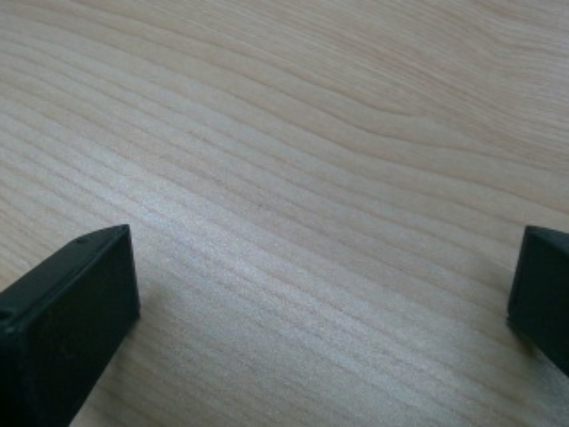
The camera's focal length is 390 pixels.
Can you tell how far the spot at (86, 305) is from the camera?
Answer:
About 6.8 centimeters
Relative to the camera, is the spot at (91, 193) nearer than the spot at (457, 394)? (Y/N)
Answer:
N
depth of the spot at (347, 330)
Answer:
About 10.3 centimeters
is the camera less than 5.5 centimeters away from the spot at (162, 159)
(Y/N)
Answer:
N
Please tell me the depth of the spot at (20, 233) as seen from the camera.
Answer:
About 11.7 centimeters
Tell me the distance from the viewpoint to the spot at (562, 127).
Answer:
About 12.9 centimeters
